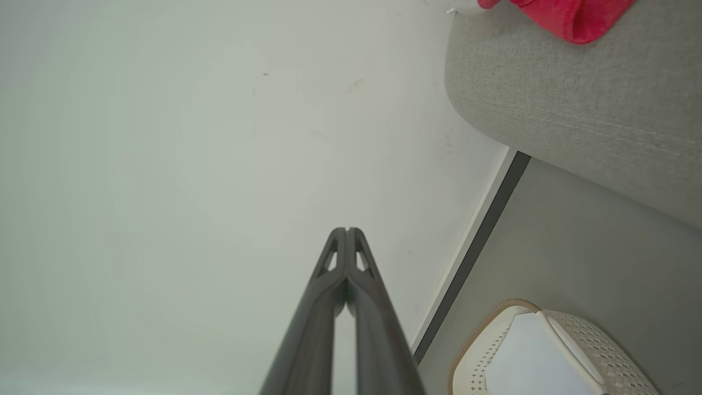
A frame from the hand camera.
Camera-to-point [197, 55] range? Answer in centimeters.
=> 45.3
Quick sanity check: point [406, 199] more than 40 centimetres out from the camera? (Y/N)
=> Y.
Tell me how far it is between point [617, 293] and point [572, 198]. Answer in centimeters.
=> 18.7
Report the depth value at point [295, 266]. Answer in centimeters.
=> 67.2
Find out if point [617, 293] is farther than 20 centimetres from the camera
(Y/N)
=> Y.
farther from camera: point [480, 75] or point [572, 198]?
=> point [572, 198]
